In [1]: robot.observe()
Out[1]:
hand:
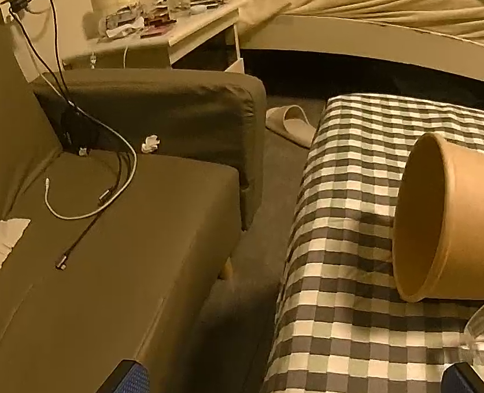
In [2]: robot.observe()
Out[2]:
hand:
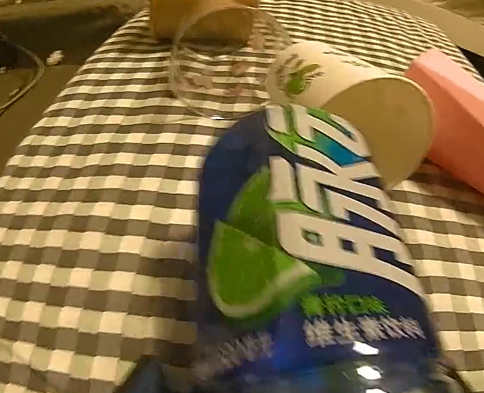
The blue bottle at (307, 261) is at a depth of 8 cm.
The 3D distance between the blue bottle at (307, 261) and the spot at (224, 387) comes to 3 cm.
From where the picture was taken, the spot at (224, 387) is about 7 cm away.
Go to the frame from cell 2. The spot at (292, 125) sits 11 cm from the camera.
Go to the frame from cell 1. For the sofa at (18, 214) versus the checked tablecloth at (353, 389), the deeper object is the sofa.
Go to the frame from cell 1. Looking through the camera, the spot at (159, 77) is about 65 cm away.
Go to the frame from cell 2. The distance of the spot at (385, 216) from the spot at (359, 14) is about 42 cm.
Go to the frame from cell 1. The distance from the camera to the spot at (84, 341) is 41 cm.
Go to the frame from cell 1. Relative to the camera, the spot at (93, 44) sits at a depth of 93 cm.
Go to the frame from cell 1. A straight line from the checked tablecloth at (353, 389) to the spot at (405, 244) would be 9 cm long.
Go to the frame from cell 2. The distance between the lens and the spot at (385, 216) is 9 cm.
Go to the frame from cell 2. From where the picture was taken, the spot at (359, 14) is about 41 cm away.
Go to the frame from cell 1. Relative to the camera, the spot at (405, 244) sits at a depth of 19 cm.
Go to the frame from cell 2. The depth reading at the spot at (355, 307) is 7 cm.
